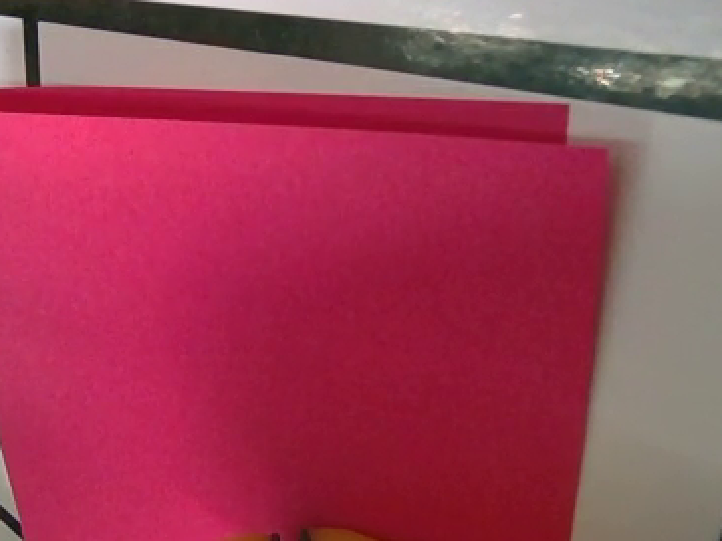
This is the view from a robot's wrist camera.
Less than 10 cm between the lens and the spot at pixel <528, 121>?
(a) No (b) Yes
Answer: (b)
What's the camera's distance to the spot at pixel <96, 211>?
(a) 9.5 cm (b) 18.6 cm (c) 36.5 cm (d) 71.8 cm
Answer: (a)
distance camera the doubled paper at pixel <276, 337>
(a) 8.4 cm (b) 3.9 cm
Answer: (a)
Along the viewing direction, how far away is the spot at pixel <377, 377>?
(a) 4.1 cm (b) 1.1 cm (c) 2.1 cm (d) 7.8 cm
Answer: (d)
What's the camera-distance offset of the spot at pixel <2, 434> beyond the spot at pixel <447, 516>?
(a) 1.8 cm (b) 3.0 cm (c) 4.8 cm
Answer: (c)
What's the depth of the spot at pixel <193, 466> in this frame?
(a) 6.2 cm (b) 9.9 cm
Answer: (b)
Can you tell how far the spot at pixel <165, 385> is from the camera?
(a) 4.5 cm (b) 2.0 cm (c) 9.7 cm
Answer: (c)
